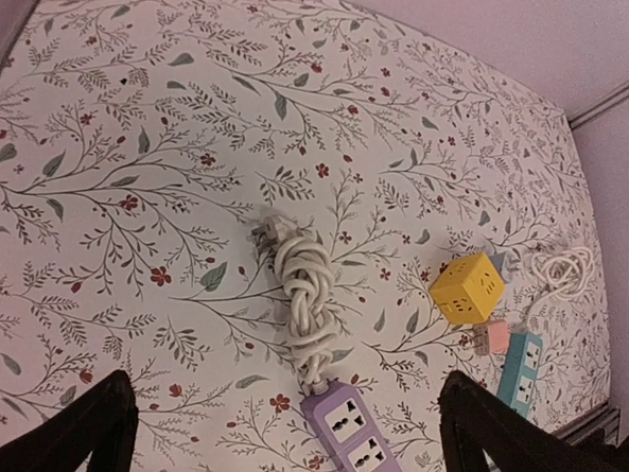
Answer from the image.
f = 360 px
Question: If the purple power strip is struck on the side facing away from the yellow cube at x=467, y=291, which way does it get knocked from the camera's view, left or right?
A: right
B: left
Answer: A

Question: If the picture were mirrored horizontally, on which side of the purple power strip would the yellow cube at x=467, y=291 show up, right or left?
A: left
B: right
Answer: A

